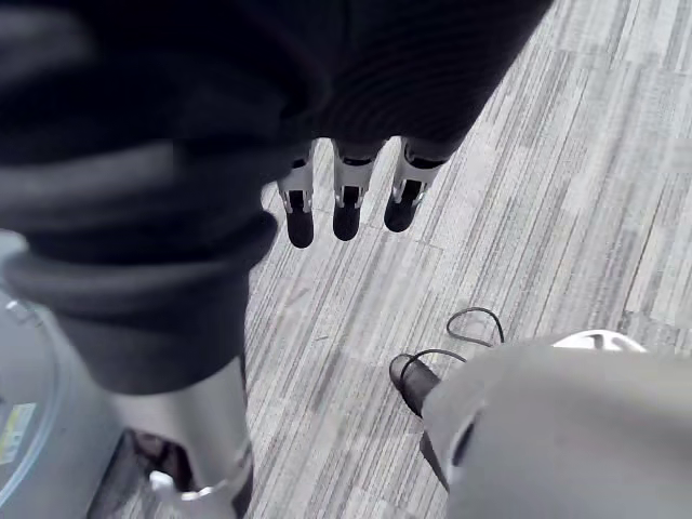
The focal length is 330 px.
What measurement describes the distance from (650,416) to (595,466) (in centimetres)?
2.1

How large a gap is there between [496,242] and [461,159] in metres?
0.19

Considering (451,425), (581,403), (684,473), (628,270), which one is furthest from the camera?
(628,270)

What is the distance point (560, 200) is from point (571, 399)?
64.3 centimetres

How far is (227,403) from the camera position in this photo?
7.2 cm

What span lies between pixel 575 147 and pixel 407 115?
75.4cm

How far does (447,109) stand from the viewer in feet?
0.23

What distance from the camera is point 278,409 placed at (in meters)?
0.65

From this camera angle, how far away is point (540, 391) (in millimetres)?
125

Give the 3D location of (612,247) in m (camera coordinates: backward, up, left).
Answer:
(-0.587, 0.045, -0.496)

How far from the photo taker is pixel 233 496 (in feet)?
0.28

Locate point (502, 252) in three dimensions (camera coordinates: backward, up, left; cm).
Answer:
(-62.7, 3.7, -31.7)

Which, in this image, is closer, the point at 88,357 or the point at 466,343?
the point at 88,357

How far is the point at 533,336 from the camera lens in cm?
58.4

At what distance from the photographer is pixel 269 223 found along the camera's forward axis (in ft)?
0.22

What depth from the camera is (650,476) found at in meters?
0.09

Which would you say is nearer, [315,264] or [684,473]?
[684,473]

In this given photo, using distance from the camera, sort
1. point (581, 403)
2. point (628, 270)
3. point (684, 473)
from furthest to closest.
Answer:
1. point (628, 270)
2. point (581, 403)
3. point (684, 473)

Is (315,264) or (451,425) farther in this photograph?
(315,264)

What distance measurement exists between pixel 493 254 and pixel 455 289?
0.321 feet

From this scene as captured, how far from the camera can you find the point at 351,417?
0.62 m

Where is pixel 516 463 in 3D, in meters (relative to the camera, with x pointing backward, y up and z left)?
(-0.119, -0.070, -0.066)

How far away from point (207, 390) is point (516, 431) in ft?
0.38
